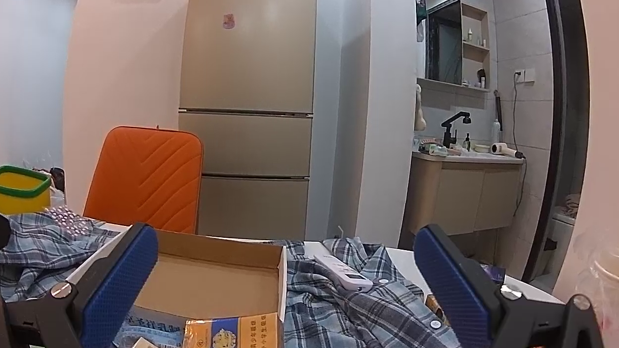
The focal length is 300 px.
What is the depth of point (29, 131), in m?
2.37
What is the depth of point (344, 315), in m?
0.31
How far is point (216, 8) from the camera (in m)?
1.11
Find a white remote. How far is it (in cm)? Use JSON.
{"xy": [349, 277], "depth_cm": 35.6}
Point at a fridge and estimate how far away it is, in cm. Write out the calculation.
Pixel: (248, 66)
Edge pixels: (181, 79), (313, 86)
Size in pixels = √((313 − 181)² + (86 − 79)²) = 132 px
Real size ≈ 51.5 cm
Depth = focal length × real size / size in pixels = 300 × 51.5 / 132 = 117.0 cm
